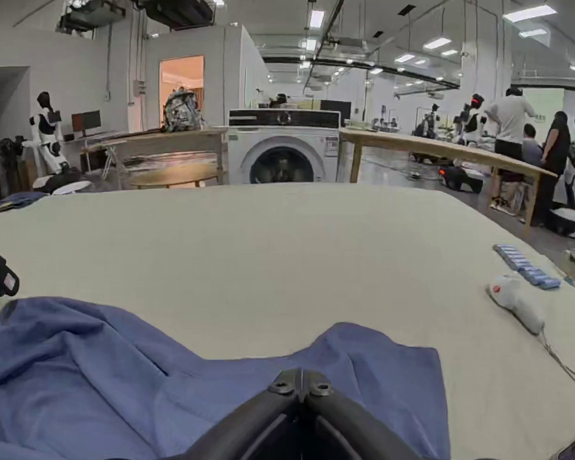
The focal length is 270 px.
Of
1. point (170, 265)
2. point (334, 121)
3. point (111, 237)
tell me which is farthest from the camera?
point (334, 121)

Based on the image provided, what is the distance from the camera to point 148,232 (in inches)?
22.21

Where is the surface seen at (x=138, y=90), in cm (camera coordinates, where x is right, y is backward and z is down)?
(-348.7, -521.9, -330.7)

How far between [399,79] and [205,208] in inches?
329.25

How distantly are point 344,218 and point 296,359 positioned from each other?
450 mm

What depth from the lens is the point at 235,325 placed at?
0.31 metres

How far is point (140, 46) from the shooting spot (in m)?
4.78

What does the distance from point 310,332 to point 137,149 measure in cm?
163.0

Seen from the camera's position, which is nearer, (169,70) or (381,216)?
(381,216)

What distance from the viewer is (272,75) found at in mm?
7452

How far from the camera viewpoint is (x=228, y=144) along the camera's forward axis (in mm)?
1384

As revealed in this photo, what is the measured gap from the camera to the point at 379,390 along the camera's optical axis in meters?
0.21

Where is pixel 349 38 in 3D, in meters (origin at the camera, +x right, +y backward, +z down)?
(1.795, -6.870, -5.936)

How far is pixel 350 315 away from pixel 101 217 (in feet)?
2.36

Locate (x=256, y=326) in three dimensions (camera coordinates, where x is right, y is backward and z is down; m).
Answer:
(-0.039, -0.313, 0.117)

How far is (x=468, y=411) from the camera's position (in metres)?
0.18

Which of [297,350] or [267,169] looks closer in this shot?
[297,350]

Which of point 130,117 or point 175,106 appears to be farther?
point 130,117

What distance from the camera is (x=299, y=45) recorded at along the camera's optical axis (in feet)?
23.43

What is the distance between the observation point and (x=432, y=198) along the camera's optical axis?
87.3 centimetres

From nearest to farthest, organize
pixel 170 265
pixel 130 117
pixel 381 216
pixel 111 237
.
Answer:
pixel 170 265 → pixel 111 237 → pixel 381 216 → pixel 130 117

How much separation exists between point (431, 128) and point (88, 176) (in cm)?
753.0

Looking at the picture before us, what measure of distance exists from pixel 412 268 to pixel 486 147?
4.03 metres
